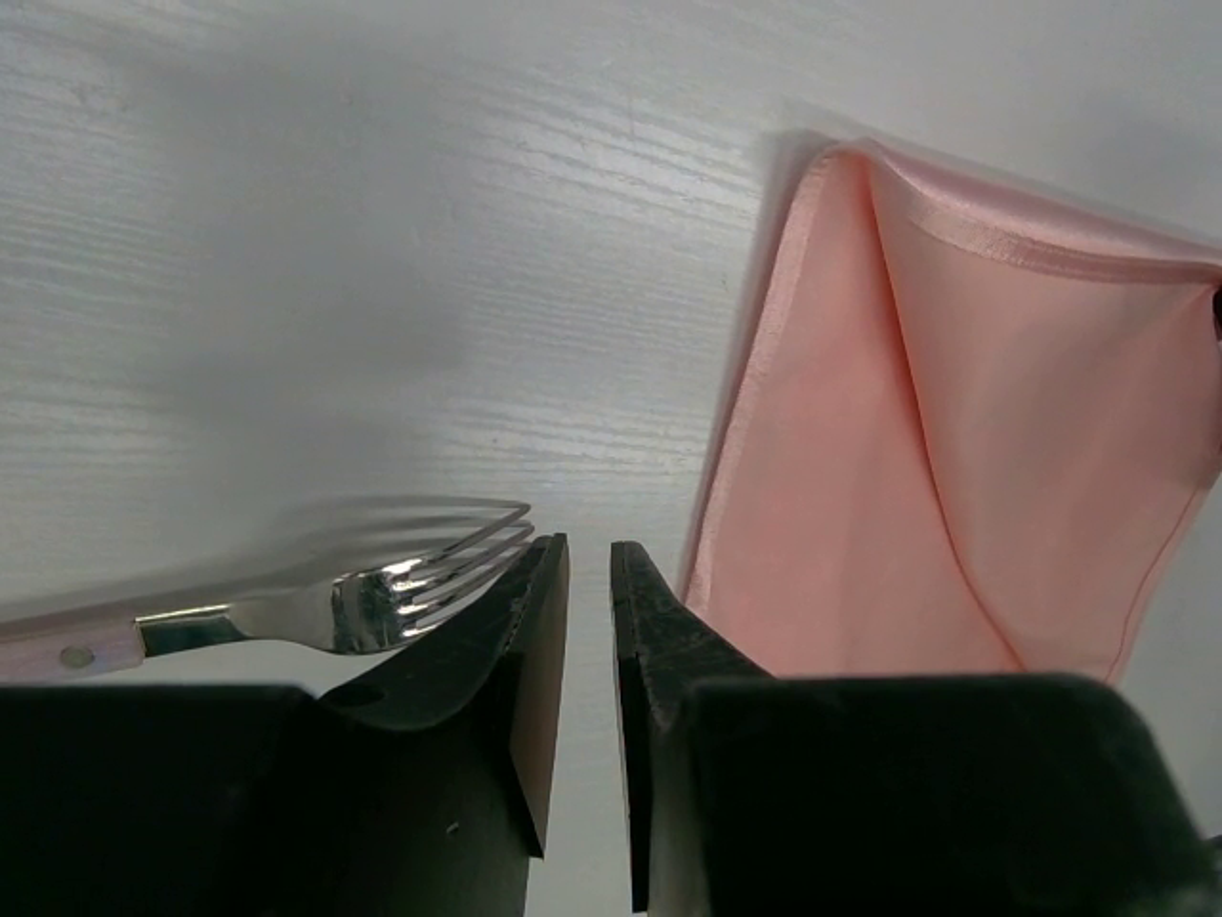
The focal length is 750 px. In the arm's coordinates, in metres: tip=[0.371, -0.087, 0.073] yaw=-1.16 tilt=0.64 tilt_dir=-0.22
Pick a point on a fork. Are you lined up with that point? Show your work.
Fork: at (363, 602)
Spot straight below the gripper: (501, 448)
Gap right in the image ≈ -0.041 m
Gap up in the image ≈ -0.034 m
Image right, in the arm's axes = (cos(yaw), sin(yaw)) = (cos(-1.16), sin(-1.16)) = (0.399, -0.917)
Image up, in the arm's axes = (-sin(yaw), cos(yaw)) = (0.917, 0.399)
Move = gap right × image right + gap up × image up = -0.041 × (0.399, -0.917) + (-0.034) × (0.917, 0.399) = (-0.048, 0.024) m
Target = tip + move = (0.371, -0.087) + (-0.048, 0.024) = (0.323, -0.063) m
Distance to move = √((-0.048)² + 0.024²) = 0.054 m
Lined up (within 0.02 m)? 0.054 ≥ 0.02, so no
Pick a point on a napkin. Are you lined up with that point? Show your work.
Napkin: at (955, 478)
Spot straight below the gripper: (501, 448)
Gap right in the image ≈ 0.173 m
Gap up in the image ≈ -0.038 m
Image right, in the arm's axes = (cos(yaw), sin(yaw)) = (cos(-1.16), sin(-1.16)) = (0.399, -0.917)
Image up, in the arm's axes = (-sin(yaw), cos(yaw)) = (0.917, 0.399)
Move = gap right × image right + gap up × image up = 0.173 × (0.399, -0.917) + (-0.038) × (0.917, 0.399) = (0.034, -0.174) m
Target = tip + move = (0.371, -0.087) + (0.034, -0.174) = (0.405, -0.261) m
Distance to move = √(0.034² + (-0.174)²) = 0.177 m
Lined up (within 0.02 m)? 0.177 ≥ 0.02, so no
